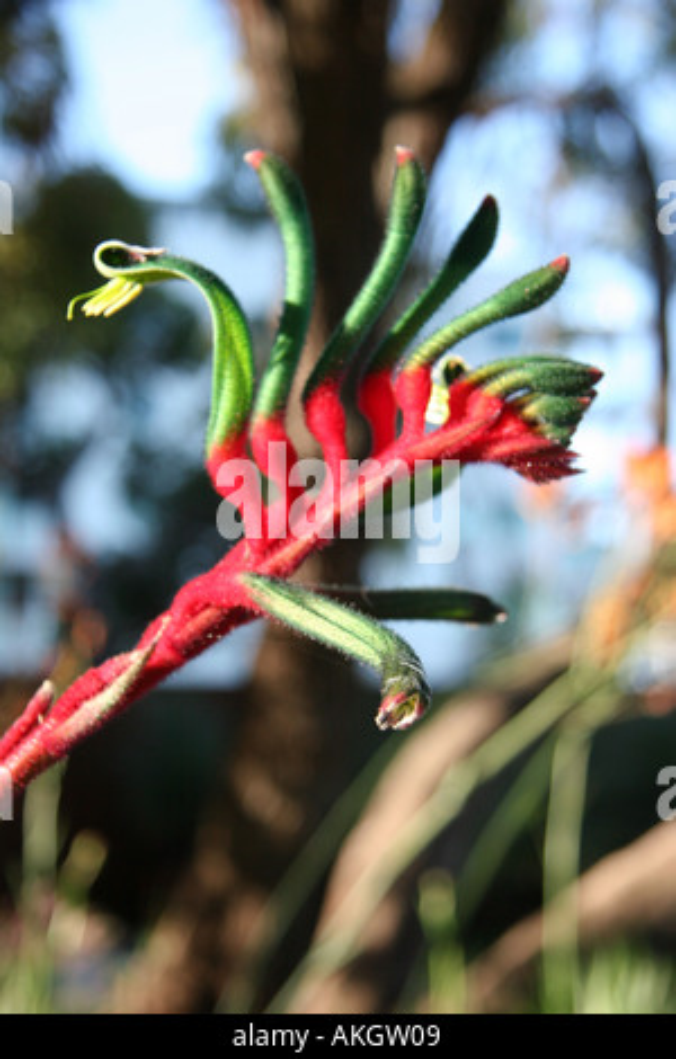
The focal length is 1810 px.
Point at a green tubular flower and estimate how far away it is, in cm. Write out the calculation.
Location: (294, 287)
Edges: (280, 158), (282, 413)
Apparent span = √((282 - 280)² + (413 - 158)²) = 255 px
True span ≈ 5.9 cm
Distance from the camera = focal length × true span / apparent span = 1810 × 5.9 / 255 = 41.9 cm
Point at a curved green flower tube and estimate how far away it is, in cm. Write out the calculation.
Location: (224, 321)
Edges: (111, 239), (251, 404)
Apparent span = √((251 - 111)² + (404 - 239)²) = 216 px
True span ≈ 4.8 cm
Distance from the camera = focal length × true span / apparent span = 1810 × 4.8 / 216 = 40.2 cm
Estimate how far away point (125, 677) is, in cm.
38.5
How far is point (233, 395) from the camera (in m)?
0.406
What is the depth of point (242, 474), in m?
0.410
